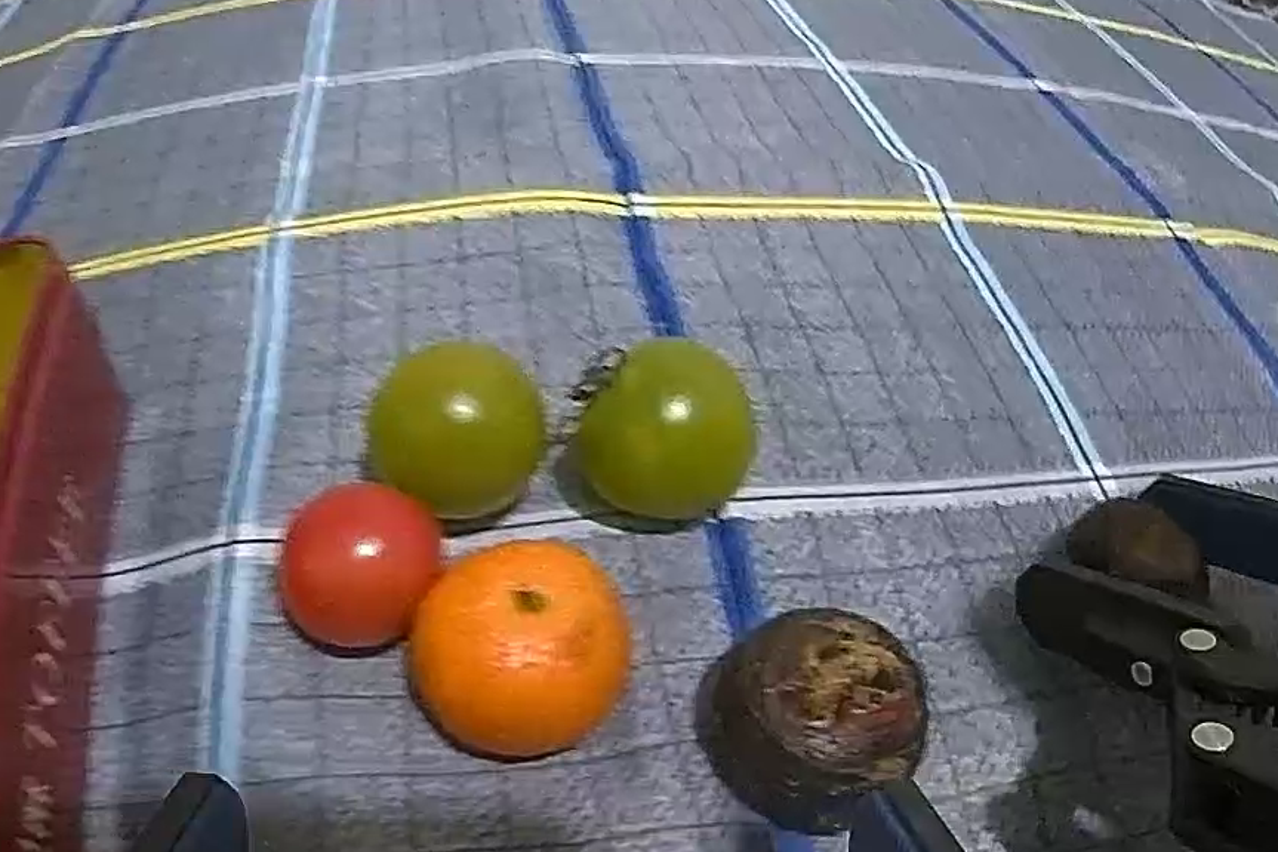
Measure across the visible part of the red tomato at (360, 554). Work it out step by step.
Actual size ≈ 3.2 cm
Opposite edges: (313, 643), (395, 490)
Size in pixels = √((395 − 313)² + (643 − 490)²) = 174 px
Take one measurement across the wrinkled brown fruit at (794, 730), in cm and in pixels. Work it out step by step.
Actual size ≈ 3.9 cm
Opposite edges: (726, 786), (902, 644)
Size in pixels = √((902 − 726)² + (786 − 644)²) = 226 px
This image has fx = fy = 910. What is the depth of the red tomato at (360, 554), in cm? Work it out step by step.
Distance = focal length × actual size ÷ size in pixels = 910 × 3.2 ÷ 174 = 16.7 cm
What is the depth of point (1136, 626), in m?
0.14
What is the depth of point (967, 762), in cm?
15.9
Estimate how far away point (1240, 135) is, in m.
0.33
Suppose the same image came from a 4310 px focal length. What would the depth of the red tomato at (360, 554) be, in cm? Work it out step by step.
Distance = focal length × actual size ÷ size in pixels = 4310 × 3.2 ÷ 174 = 79.3 cm
